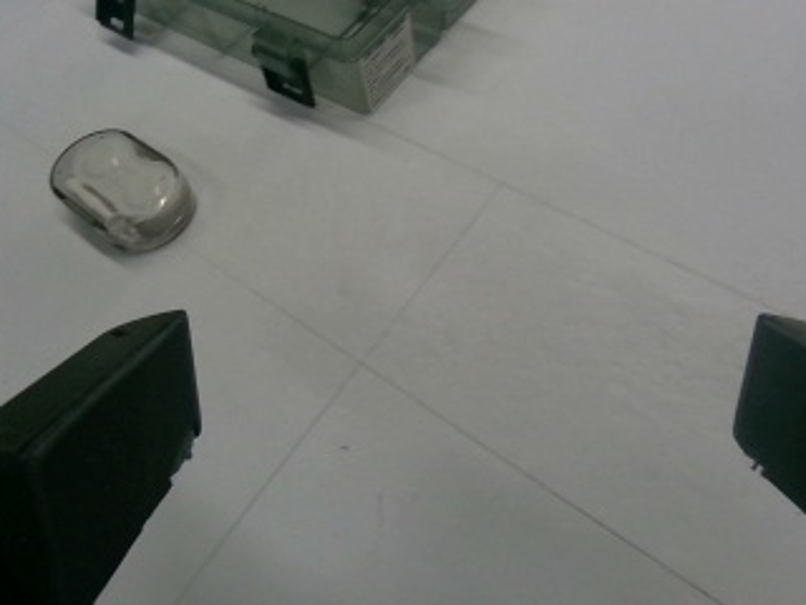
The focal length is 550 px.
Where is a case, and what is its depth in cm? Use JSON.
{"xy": [122, 190], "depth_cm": 22.2}
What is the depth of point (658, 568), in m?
0.154
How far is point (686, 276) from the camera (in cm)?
19.4
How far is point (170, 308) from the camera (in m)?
0.213
